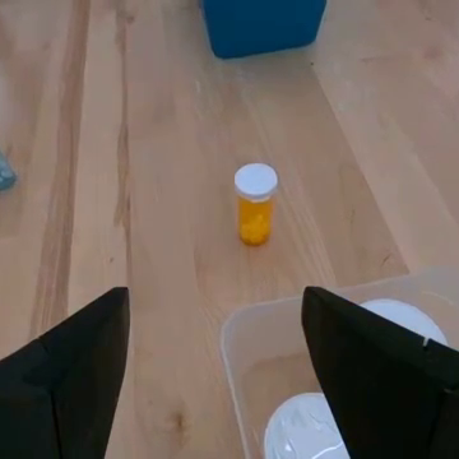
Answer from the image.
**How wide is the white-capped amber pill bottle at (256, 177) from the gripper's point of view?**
2.1 cm.

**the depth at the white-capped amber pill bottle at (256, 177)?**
25.5 cm.

